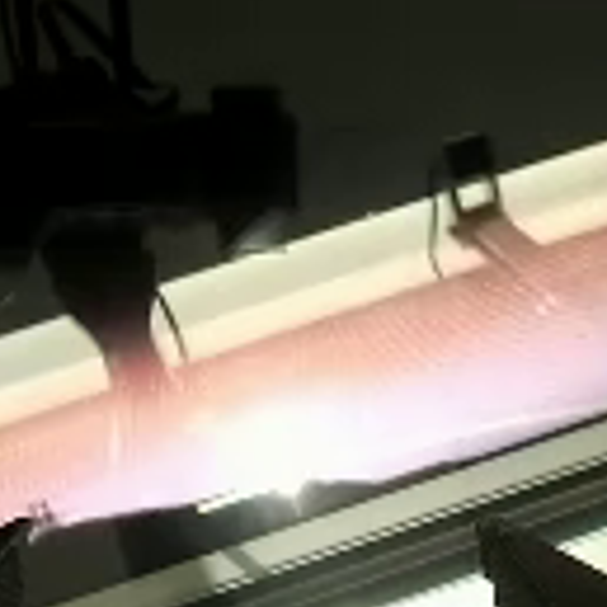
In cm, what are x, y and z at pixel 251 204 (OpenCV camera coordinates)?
(-1.1, -2.0, 23.5)

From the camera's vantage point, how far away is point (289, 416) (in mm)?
254

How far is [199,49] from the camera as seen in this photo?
223 millimetres

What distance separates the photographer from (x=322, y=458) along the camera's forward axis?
259mm

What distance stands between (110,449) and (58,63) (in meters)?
0.085

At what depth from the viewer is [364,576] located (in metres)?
0.273

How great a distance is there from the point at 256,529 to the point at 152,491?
0.088ft

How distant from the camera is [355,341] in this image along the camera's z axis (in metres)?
0.250

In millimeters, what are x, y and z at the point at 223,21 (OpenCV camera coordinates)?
(-16, -54, 222)

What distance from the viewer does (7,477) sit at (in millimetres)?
248

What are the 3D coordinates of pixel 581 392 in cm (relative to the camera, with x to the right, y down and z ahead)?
(6.4, 2.1, 26.4)

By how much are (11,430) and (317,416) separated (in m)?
0.068

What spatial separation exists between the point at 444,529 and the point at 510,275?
0.065m

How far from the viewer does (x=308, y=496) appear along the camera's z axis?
262mm

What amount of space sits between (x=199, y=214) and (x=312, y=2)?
0.047 meters

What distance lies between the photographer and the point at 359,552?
270 mm

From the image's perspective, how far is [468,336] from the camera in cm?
25.4

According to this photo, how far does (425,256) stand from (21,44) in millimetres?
94
